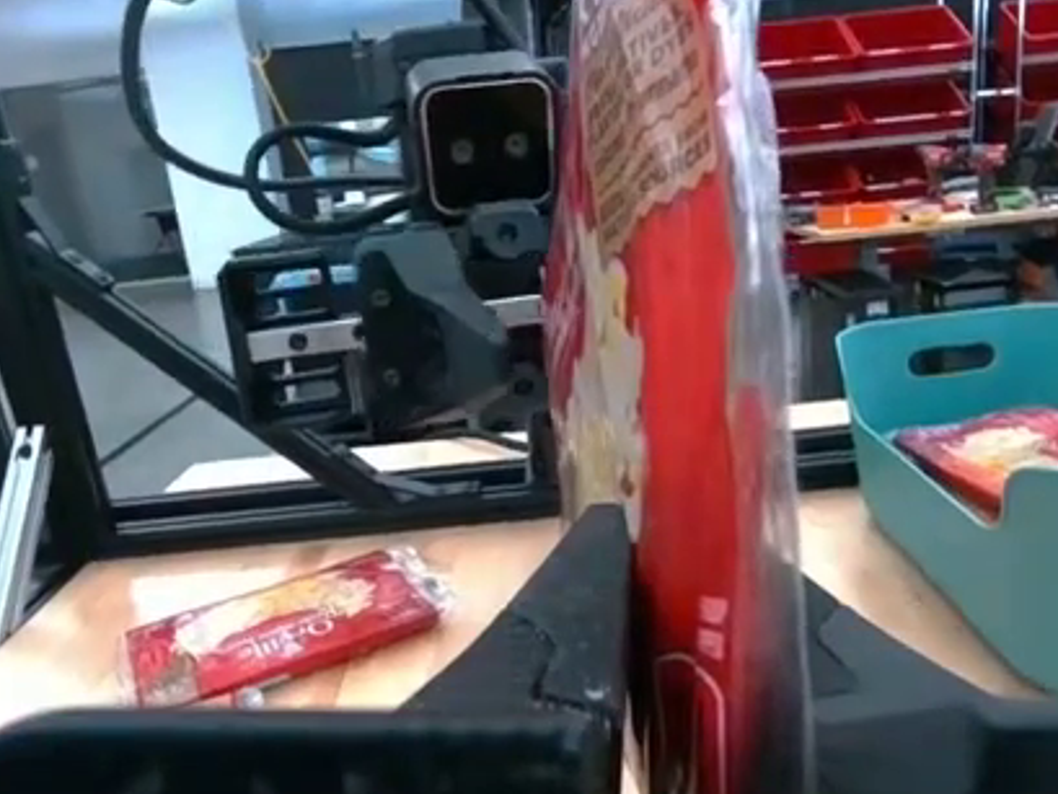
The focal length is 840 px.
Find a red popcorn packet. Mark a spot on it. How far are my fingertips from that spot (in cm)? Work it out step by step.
Where the fingertips would meet: at (634, 534), depth ≈ 10.9 cm
Red popcorn packet: at (303, 624), depth ≈ 47.0 cm
Ahead = object depth − fingertip depth = 47.0 − 10.9 = 36.1 cm
Right of the fingertips ≈ -15.1 cm
Down from the fingertips ≈ 11.3 cm
Total distance = √(ahead² + right² + down²) = √(36.1² + (-15.1)² + 11.3²) = 40.7 cm
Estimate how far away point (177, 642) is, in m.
0.463
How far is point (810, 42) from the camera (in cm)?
370.5
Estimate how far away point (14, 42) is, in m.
4.476
